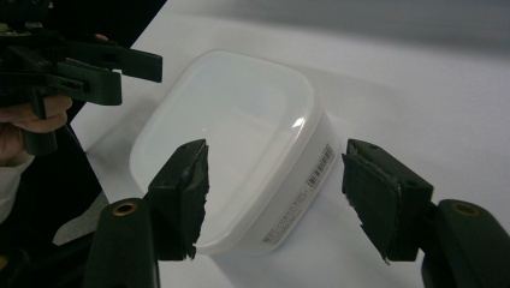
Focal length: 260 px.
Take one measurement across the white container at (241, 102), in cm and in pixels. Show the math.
Actual size ~ 12.9 cm
Edges: (163, 101), (307, 205)
Size in pixels = sqrt((307 - 163)**2 + (205 - 101)**2) = 178 px
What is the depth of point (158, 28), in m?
0.436
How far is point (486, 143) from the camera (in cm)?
13.9
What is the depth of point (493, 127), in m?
0.140
